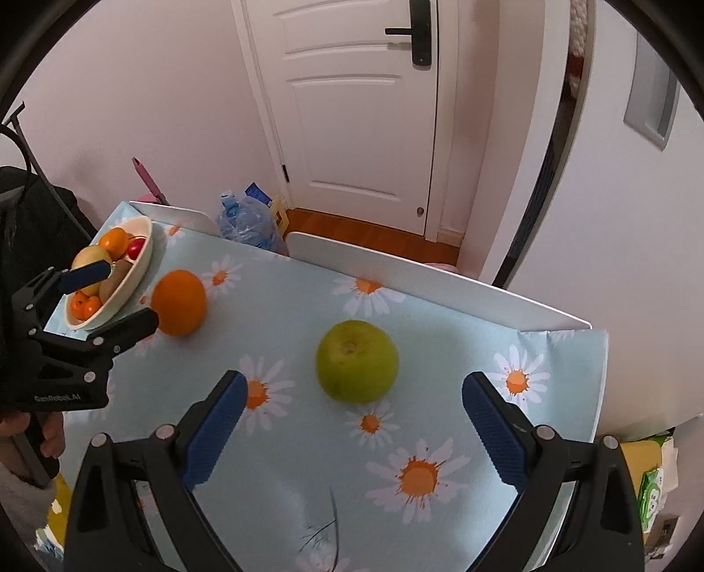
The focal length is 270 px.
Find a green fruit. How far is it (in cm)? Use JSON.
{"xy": [357, 358], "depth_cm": 14.7}
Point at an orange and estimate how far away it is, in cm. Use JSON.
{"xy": [179, 300], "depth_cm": 19.0}
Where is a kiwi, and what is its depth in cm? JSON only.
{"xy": [121, 269], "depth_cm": 23.2}
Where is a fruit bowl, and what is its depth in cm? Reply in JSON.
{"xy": [140, 225], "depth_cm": 30.5}
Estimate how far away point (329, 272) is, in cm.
23.8
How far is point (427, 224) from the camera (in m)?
1.206
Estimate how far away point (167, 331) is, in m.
0.197
